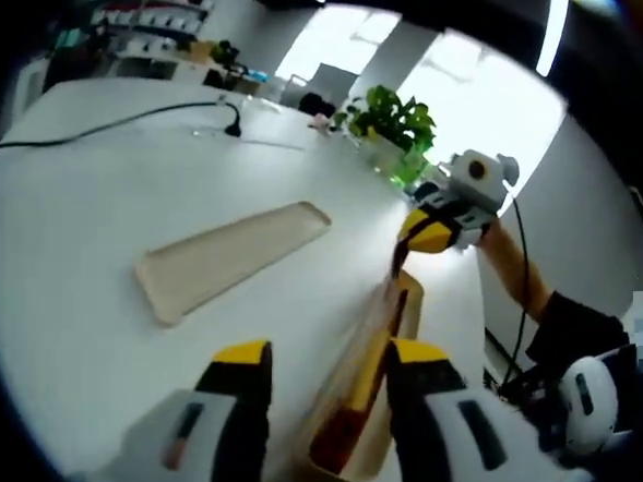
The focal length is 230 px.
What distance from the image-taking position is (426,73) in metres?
1.942

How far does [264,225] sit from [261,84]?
326.7 centimetres

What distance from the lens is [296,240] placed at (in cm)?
24.7

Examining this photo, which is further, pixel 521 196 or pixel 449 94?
pixel 449 94

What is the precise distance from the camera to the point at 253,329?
0.146m

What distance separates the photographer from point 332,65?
232.2cm

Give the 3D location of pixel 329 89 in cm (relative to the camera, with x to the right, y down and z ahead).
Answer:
(7.5, -186.1, 237.7)

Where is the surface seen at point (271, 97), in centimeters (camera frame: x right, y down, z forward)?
(-75.0, -207.9, 280.0)

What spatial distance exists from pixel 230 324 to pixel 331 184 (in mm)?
358

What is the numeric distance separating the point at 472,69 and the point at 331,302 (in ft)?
9.754

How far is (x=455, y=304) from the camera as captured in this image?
0.331 metres

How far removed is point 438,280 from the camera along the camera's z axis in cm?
36.5

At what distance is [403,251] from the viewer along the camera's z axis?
19.2cm

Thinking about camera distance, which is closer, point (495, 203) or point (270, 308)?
point (270, 308)

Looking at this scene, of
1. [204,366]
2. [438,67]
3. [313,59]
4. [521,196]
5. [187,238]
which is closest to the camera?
[204,366]

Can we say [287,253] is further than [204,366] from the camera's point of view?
Yes

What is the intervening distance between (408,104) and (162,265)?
3.225ft

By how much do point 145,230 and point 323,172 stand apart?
1.262 ft

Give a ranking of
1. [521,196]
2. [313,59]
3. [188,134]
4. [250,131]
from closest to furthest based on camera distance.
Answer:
1. [188,134]
2. [250,131]
3. [521,196]
4. [313,59]

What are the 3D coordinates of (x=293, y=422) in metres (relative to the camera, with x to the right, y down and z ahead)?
(-0.019, 0.109, 0.105)

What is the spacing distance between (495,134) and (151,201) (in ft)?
9.014

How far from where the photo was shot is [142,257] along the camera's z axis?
0.431ft

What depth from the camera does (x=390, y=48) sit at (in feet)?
6.648
